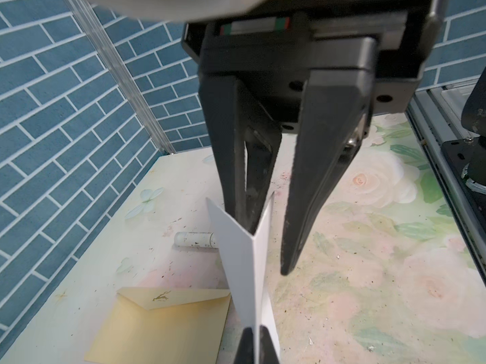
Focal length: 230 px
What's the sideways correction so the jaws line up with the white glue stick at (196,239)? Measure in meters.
Just about 0.100 meters to the left.
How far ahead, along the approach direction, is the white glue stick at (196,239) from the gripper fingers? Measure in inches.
Around 11.1 inches forward.
